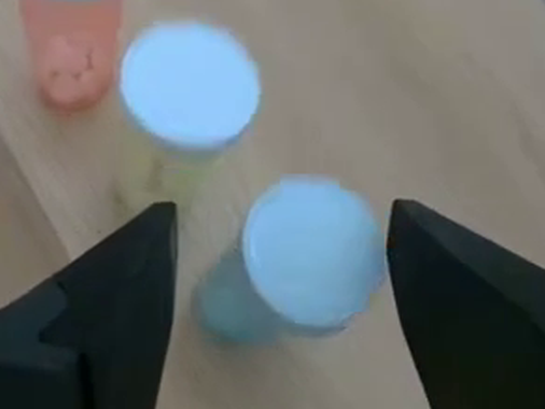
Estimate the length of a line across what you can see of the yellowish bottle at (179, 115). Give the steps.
True size ≈ 2.3 cm
Endpoints: (125, 115), (252, 117)
Size in pixels = √((252 - 125)² + (117 - 115)²) = 127 px
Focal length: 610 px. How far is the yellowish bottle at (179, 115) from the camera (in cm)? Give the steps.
Depth = focal length × true size / size in pixels = 610 × 2.3 / 127 = 11.0 cm
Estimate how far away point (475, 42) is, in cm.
21.1
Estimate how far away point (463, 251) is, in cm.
8.3
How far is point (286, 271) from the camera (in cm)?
9.8
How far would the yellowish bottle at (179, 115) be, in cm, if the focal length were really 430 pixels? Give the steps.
Depth = focal length × true size / size in pixels = 430 × 2.3 / 127 = 7.8 cm
